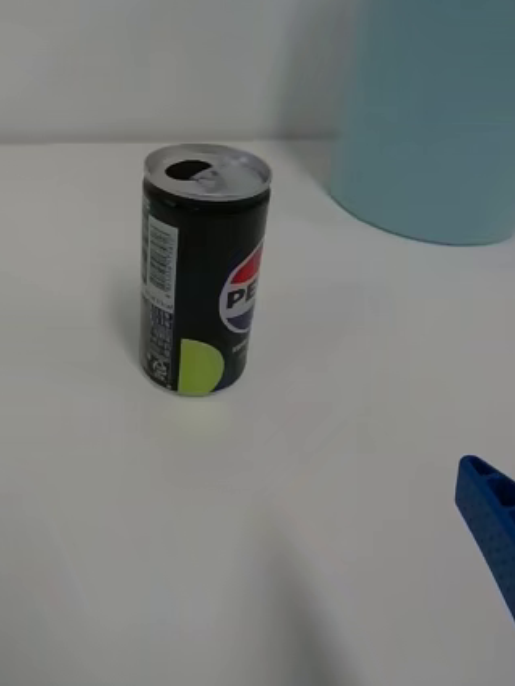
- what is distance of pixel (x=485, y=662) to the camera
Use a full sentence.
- Pixel (x=485, y=662) is at a depth of 8.2 in.
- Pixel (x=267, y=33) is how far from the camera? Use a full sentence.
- Pixel (x=267, y=33) sits 20.0 in from the camera.
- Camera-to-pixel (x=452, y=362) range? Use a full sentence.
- In this image, the depth of pixel (x=452, y=362) is roughly 13.1 in.
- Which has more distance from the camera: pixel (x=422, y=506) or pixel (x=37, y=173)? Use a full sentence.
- Of pixel (x=37, y=173) and pixel (x=422, y=506), the one farther from the camera is pixel (x=37, y=173).
